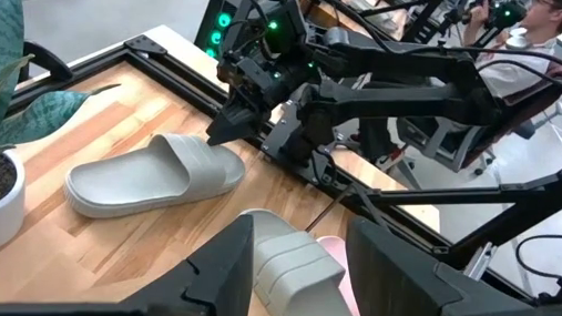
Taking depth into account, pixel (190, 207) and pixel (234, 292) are 46.0 cm apart.
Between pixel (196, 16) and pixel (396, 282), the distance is 314.0 cm.
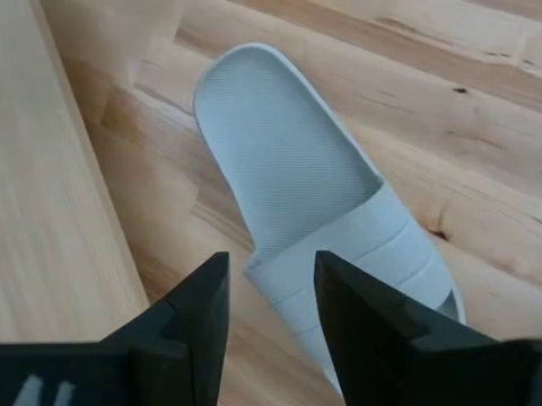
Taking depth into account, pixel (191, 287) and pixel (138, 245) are 25.8 cm apart.
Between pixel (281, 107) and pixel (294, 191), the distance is 5.8 cm.
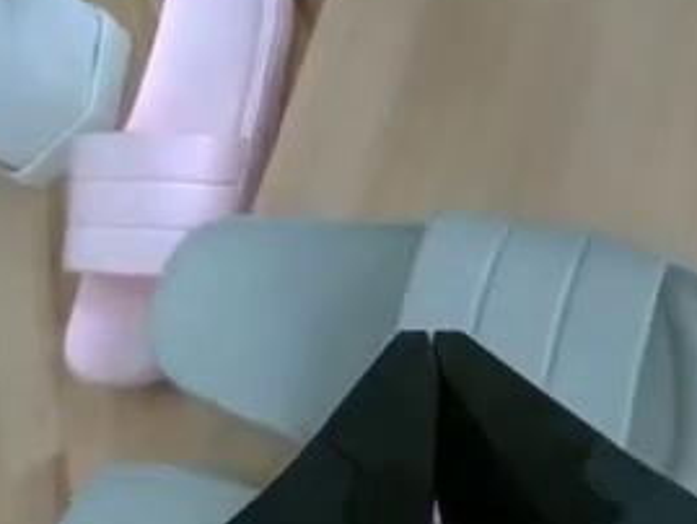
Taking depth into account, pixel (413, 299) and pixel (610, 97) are 12.0 cm apart.
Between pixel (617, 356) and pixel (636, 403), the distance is 1.6 cm.
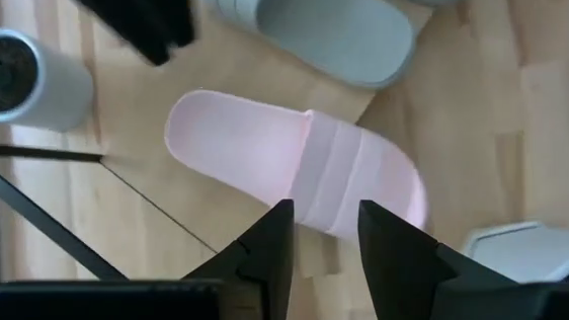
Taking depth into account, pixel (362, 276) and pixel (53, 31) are 48.1 cm apart.
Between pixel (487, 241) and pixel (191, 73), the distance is 35.4 cm.
